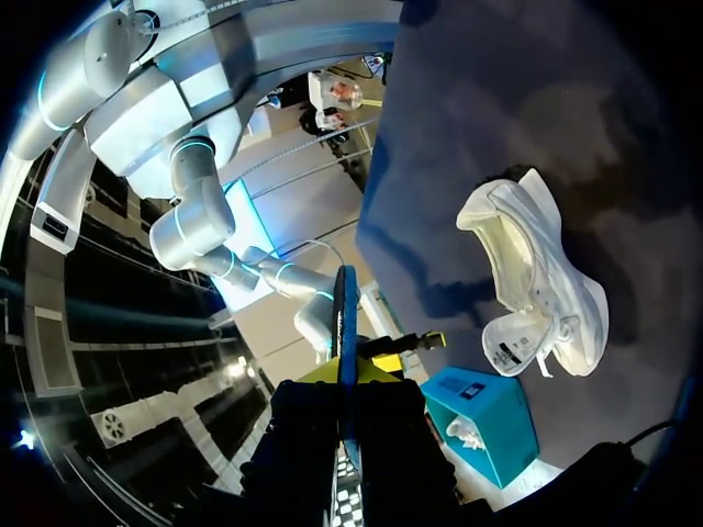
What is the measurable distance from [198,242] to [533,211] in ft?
1.701

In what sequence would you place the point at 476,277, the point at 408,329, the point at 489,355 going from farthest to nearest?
1. the point at 408,329
2. the point at 476,277
3. the point at 489,355

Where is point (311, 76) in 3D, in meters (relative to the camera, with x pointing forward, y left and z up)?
(1.670, 0.371, 1.887)

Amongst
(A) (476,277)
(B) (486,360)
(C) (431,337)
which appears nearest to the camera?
(C) (431,337)

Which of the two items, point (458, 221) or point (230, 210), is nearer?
point (458, 221)

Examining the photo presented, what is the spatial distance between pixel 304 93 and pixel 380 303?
2.313 meters

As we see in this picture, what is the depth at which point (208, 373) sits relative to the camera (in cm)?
468.7

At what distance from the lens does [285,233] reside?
88.57 inches

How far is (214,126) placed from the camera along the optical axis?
431mm

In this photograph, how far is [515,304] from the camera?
0.213m

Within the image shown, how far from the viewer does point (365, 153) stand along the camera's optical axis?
2.145m

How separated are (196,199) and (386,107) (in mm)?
420

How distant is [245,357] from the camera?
5.910 meters

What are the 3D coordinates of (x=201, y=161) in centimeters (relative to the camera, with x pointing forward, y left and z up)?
(40.8, 33.5, 24.3)

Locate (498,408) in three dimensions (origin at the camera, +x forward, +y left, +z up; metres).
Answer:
(0.345, -0.310, -0.292)

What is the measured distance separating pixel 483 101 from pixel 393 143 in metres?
0.260

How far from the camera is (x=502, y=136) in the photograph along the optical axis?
0.213 m

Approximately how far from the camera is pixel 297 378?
82.49 inches

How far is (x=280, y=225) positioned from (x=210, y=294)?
516.5 cm

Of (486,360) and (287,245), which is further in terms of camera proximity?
(287,245)

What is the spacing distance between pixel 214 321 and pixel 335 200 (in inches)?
205.45

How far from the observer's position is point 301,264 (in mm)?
2185

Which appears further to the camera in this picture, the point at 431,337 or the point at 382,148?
the point at 382,148
